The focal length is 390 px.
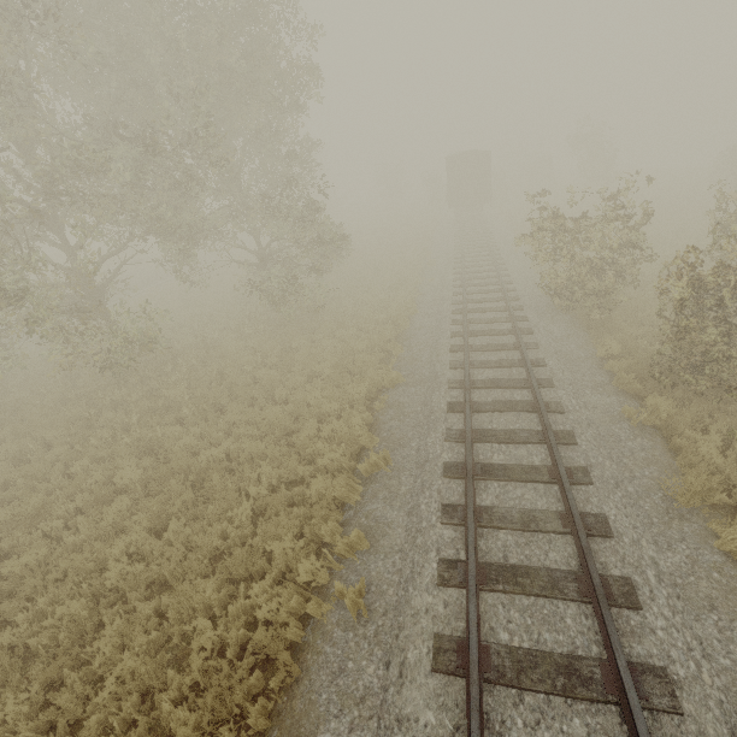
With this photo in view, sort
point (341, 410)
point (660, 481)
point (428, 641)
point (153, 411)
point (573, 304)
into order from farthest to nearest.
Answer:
point (573, 304), point (153, 411), point (341, 410), point (660, 481), point (428, 641)

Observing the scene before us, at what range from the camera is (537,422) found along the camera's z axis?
819 centimetres

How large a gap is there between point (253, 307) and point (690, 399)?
55.1 feet

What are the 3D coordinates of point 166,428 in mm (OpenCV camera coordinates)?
(-5376, 1587, 10231)

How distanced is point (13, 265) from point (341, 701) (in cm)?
1277

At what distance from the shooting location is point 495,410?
867 centimetres

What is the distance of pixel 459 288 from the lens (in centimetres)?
1673

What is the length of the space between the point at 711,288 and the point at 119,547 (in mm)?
12740

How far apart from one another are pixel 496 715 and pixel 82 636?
20.8 ft

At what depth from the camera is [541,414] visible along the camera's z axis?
8.25 meters

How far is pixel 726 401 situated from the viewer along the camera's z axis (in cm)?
876

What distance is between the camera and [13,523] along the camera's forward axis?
8.24 metres

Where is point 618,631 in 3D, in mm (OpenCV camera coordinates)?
(2980, 3139, 4617)

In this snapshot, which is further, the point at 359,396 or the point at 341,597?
the point at 359,396

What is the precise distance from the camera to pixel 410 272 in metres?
20.6

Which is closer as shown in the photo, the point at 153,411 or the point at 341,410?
the point at 341,410

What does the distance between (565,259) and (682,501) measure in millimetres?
7956

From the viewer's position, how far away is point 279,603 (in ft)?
20.3

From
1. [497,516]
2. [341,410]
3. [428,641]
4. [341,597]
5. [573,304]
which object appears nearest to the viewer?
[428,641]

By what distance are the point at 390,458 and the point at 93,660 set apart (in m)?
5.56

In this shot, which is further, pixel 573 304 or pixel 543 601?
pixel 573 304

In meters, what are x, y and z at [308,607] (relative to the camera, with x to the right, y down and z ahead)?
(-0.86, 3.45, 5.57)

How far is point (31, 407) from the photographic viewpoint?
12.5 meters
